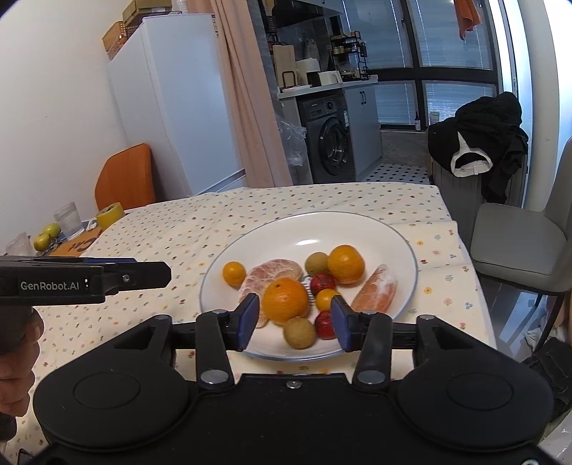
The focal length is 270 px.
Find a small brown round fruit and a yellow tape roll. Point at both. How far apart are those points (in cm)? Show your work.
Small brown round fruit: pixel (299, 333), depth ≈ 19.6 cm
Yellow tape roll: pixel (109, 215), depth ≈ 55.5 cm
Difference across the image ≈ 48.6 cm
Depth difference = 55.5 - 19.6 = 35.9 cm
Straight-line distance = sqrt(difference across the image^2 + depth difference^2) = sqrt(48.6^2 + 35.9^2) = 60.4 cm
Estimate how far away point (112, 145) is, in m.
1.16
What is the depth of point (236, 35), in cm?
99.2
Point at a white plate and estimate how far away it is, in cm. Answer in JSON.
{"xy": [393, 233], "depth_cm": 26.1}
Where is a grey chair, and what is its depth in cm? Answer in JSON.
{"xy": [518, 233], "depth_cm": 68.4}
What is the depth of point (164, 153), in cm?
104.3
